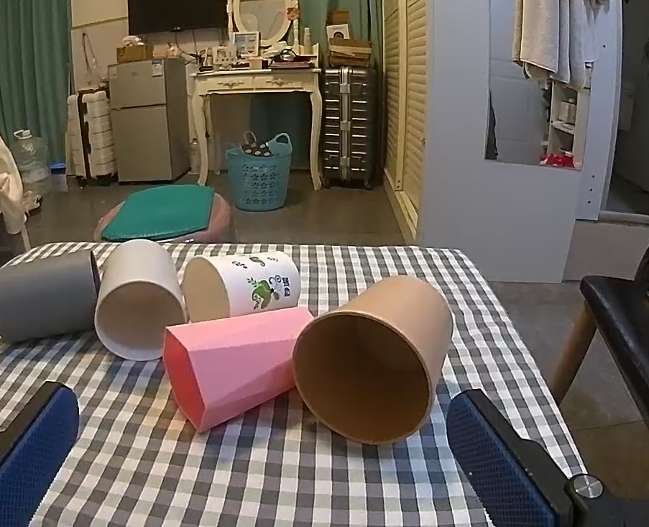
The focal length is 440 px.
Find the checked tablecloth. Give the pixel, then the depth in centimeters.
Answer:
(266,503), 21.1 centimeters

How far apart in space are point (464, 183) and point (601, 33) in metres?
0.78

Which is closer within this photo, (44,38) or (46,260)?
(46,260)

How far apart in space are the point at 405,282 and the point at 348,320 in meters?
0.05

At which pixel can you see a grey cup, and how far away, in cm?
[41, 295], 31.4 cm

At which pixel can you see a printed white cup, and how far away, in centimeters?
(244,286), 33.4 centimeters

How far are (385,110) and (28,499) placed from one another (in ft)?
9.19

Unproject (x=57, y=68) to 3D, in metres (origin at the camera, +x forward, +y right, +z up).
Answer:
(2.775, -2.043, 1.551)

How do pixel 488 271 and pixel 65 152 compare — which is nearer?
pixel 488 271

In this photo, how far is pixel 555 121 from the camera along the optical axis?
1350 mm

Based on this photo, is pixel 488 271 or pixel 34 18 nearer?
pixel 488 271

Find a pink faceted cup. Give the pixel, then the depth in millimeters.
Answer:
(237, 363), 255 millimeters

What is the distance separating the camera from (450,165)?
55.43 inches

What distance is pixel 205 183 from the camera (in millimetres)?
2623

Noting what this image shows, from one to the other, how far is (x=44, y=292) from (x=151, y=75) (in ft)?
8.39

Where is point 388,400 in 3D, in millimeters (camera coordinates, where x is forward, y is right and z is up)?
(284, 44, -91)

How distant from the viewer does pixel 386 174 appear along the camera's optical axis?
261.8cm

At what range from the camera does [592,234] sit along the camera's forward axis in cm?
149.8

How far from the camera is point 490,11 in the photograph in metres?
1.20

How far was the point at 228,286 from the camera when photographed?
322 millimetres

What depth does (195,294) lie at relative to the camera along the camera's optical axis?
0.35 m

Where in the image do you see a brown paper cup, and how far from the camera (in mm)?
(374, 359), 318 mm
